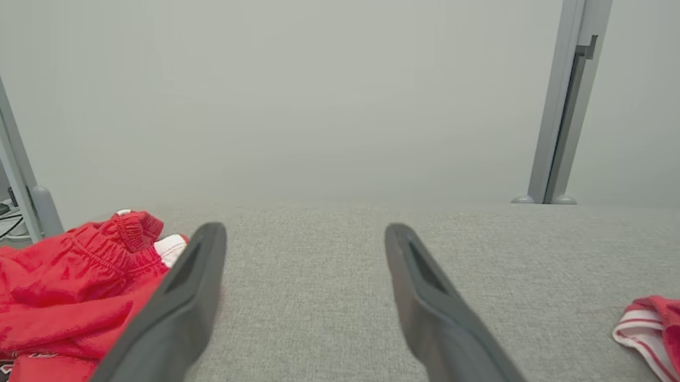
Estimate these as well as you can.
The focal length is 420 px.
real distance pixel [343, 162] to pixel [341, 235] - 36.7 cm.
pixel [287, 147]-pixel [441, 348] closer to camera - Pixel [441, 348].
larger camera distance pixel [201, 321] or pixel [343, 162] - Pixel [343, 162].
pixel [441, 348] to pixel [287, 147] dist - 68.7 cm.
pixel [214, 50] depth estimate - 68.2 cm.
